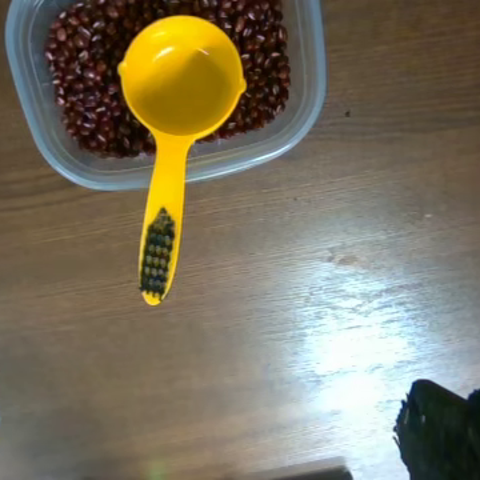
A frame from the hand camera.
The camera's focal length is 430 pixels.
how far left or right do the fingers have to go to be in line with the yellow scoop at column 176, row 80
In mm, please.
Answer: left: 14
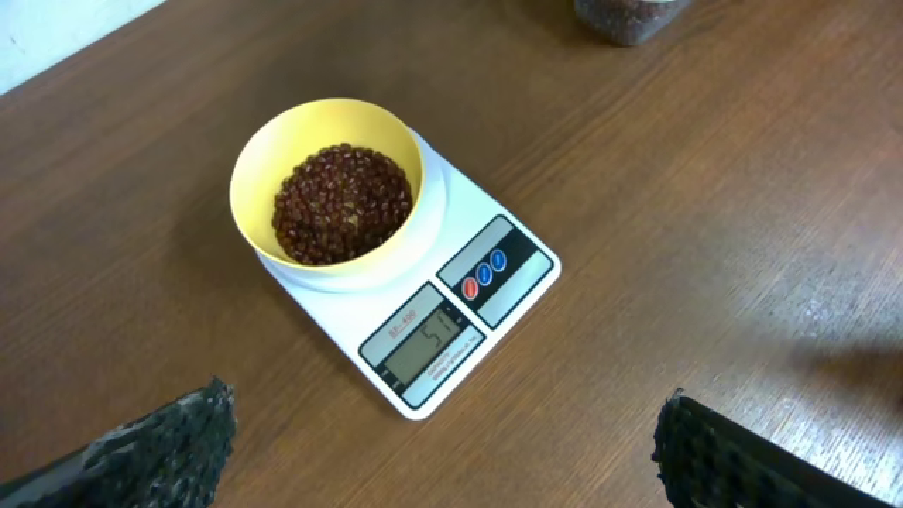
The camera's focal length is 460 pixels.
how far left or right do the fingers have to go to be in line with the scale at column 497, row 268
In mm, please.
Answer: right: 32
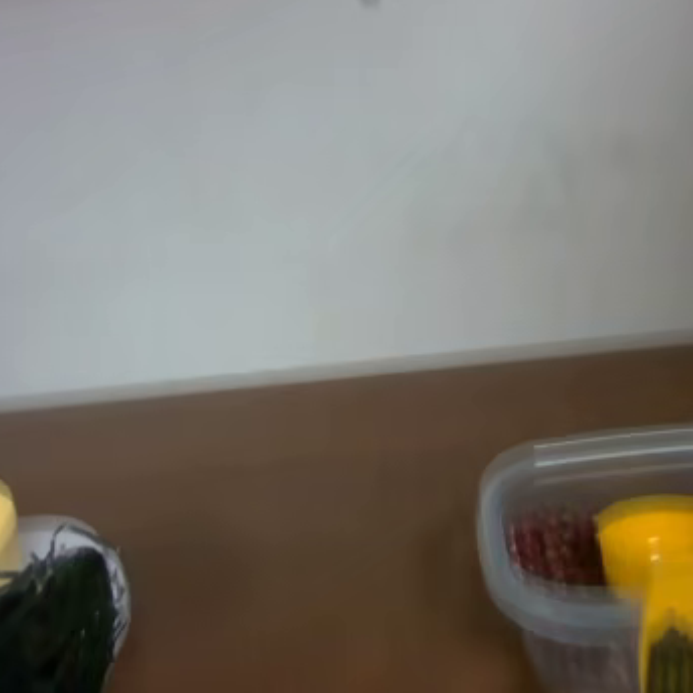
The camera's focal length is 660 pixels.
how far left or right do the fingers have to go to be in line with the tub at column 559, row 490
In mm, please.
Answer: right: 66
